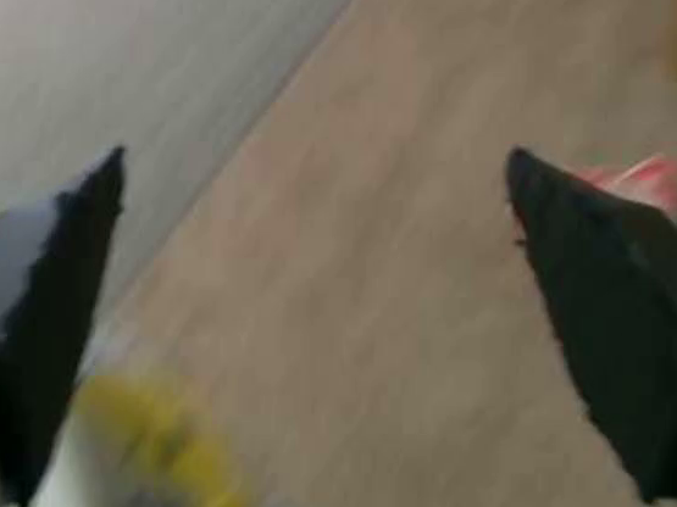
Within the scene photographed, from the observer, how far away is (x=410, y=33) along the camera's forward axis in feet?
3.26

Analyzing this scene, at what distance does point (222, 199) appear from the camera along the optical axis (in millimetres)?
876

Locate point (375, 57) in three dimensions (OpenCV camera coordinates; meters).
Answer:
(0.059, -0.246, 0.981)

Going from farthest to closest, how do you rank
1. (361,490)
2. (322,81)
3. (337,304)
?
(322,81), (337,304), (361,490)

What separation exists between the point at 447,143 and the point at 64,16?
120.6 cm

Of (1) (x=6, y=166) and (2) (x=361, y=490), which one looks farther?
(1) (x=6, y=166)

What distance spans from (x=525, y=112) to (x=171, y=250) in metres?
0.51

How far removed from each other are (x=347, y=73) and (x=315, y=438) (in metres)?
0.52

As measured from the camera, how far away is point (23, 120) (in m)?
1.22

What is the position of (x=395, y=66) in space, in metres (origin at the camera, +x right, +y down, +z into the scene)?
(0.090, -0.227, 0.949)

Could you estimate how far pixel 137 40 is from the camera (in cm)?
128.9

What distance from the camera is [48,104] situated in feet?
4.05

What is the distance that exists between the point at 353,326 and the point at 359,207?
0.15 meters

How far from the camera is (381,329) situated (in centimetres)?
66.8

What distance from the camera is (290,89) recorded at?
998mm

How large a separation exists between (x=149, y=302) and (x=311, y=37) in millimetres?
503

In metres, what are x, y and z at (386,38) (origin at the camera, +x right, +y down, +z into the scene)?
(0.080, -0.278, 1.007)

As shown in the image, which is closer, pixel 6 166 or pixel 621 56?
pixel 621 56

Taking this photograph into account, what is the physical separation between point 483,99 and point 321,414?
425 mm

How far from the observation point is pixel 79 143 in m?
1.10

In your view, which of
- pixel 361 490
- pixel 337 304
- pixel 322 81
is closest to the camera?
pixel 361 490

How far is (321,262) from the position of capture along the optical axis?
2.452ft

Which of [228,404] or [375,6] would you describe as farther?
[375,6]
